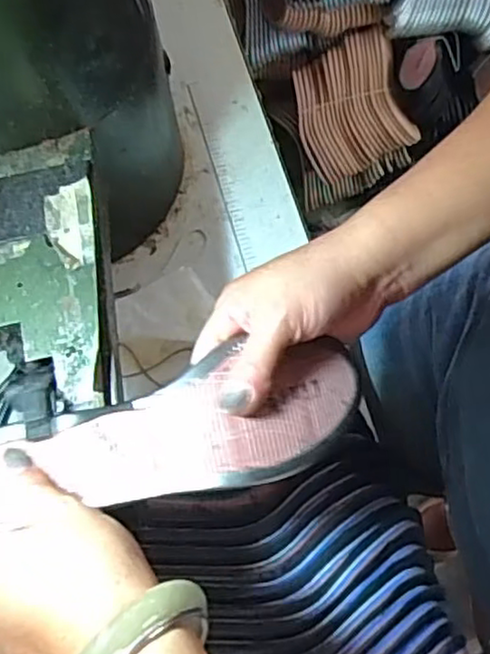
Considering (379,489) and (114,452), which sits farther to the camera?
(379,489)

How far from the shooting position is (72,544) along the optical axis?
0.307m

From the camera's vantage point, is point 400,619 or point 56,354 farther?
point 400,619

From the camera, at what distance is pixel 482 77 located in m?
1.263

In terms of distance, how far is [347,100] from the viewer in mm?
1190

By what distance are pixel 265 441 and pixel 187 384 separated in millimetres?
52

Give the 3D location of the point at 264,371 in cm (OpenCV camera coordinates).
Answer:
(1.2, 2.2, 36.0)

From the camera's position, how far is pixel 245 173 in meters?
0.632

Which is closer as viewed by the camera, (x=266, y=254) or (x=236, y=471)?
(x=236, y=471)

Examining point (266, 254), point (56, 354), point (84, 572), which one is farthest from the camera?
point (266, 254)

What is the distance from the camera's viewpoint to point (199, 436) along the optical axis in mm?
362

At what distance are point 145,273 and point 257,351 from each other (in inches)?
10.58

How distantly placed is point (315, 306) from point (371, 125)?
3.089 feet

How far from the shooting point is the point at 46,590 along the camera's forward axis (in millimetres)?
299

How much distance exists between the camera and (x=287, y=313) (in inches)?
14.05

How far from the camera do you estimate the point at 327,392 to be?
390mm

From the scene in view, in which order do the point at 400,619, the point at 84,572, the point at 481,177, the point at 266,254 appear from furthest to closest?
the point at 266,254 → the point at 400,619 → the point at 481,177 → the point at 84,572

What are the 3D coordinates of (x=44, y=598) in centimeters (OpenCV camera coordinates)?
(-8.3, 11.2, 29.7)

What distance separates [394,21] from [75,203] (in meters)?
0.950

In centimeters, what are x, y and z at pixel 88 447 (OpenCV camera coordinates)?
(-8.3, 6.2, 37.0)

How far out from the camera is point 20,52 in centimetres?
36.5

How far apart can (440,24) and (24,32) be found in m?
1.017

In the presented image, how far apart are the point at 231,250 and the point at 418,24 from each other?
0.796 metres
